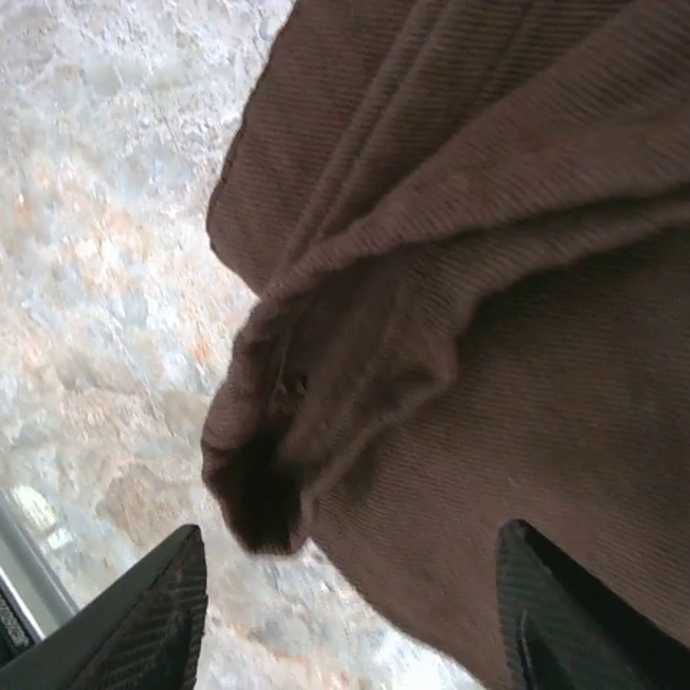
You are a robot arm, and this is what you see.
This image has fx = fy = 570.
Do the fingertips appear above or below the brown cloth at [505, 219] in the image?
Below.
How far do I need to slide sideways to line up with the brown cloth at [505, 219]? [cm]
2.1 centimeters right.
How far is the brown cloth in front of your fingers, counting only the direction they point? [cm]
0.8 centimeters.
